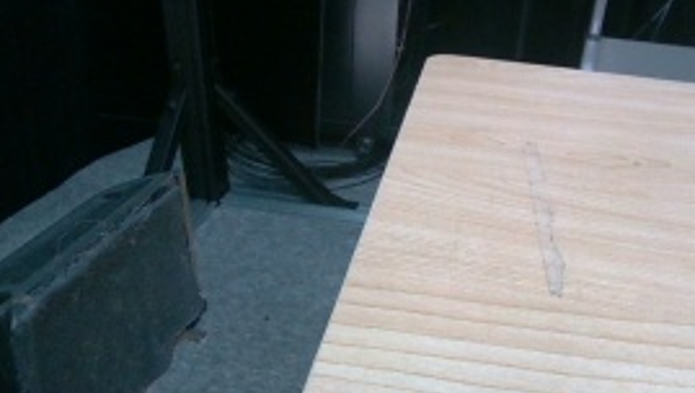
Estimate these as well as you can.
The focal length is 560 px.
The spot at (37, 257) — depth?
7 cm
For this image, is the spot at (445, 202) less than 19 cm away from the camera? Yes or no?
No
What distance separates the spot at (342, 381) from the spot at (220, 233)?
117 cm
